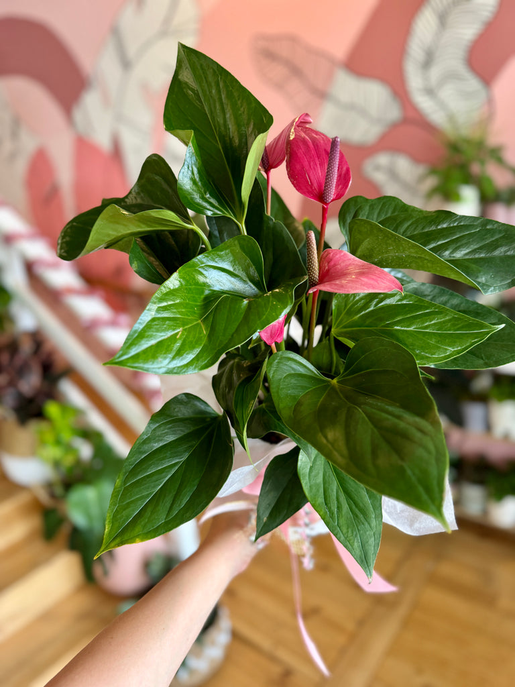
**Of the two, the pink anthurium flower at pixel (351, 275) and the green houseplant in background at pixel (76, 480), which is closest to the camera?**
The pink anthurium flower.

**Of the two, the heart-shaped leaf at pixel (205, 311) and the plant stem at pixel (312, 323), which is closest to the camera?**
The heart-shaped leaf.

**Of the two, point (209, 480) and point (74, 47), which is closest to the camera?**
Point (209, 480).

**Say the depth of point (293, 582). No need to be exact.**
Around 1569 millimeters.

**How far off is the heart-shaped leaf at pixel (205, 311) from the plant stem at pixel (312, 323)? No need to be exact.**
Around 128 millimeters.

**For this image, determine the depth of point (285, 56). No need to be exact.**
Around 1570 millimeters.

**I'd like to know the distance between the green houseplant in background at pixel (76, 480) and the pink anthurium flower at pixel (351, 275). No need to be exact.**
Around 1155 millimeters.

